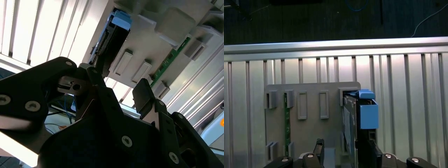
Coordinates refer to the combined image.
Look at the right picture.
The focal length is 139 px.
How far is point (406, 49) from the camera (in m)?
0.312
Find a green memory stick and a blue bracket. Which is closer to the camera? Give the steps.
Green memory stick: pixel (287, 130), depth: about 28.1 cm
Blue bracket: pixel (368, 113), depth: about 13.1 cm
Comparison: 13.1 < 28.1
Closer to the camera: blue bracket
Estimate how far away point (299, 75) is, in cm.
30.9
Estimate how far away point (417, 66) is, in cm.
31.2
